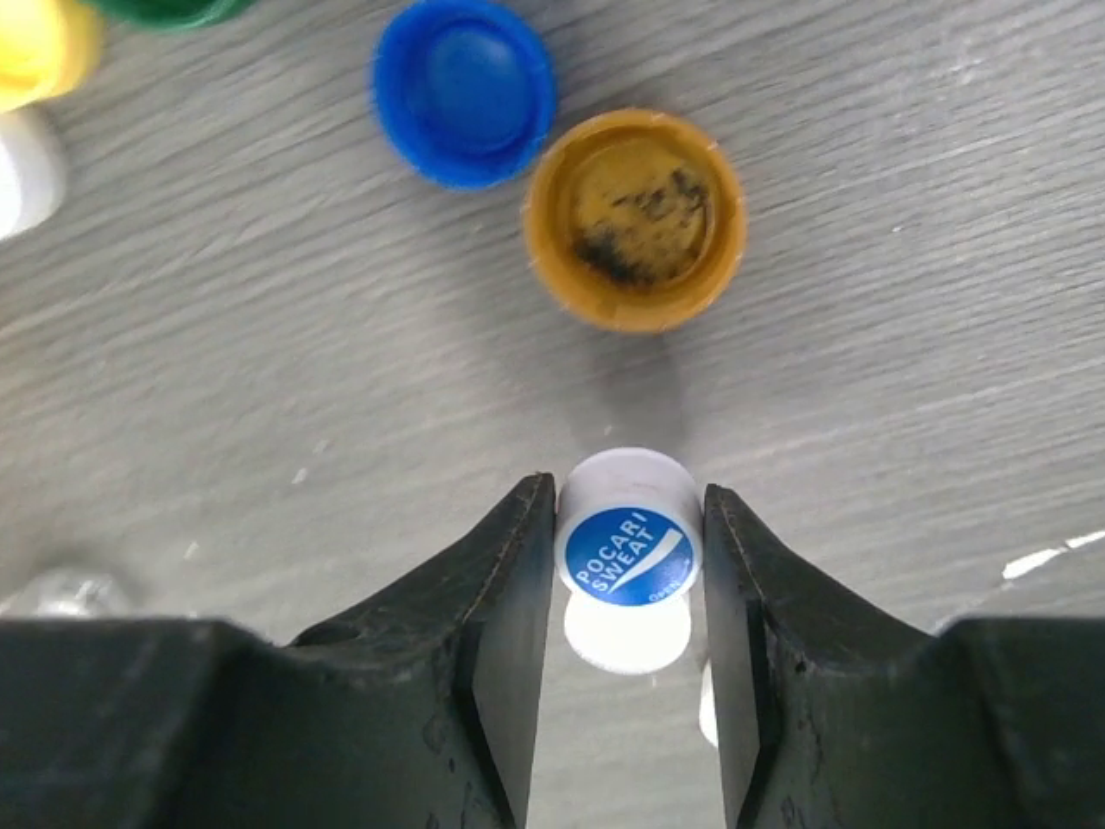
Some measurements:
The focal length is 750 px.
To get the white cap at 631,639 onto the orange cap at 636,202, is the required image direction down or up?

up

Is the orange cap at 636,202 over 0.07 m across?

Nope.

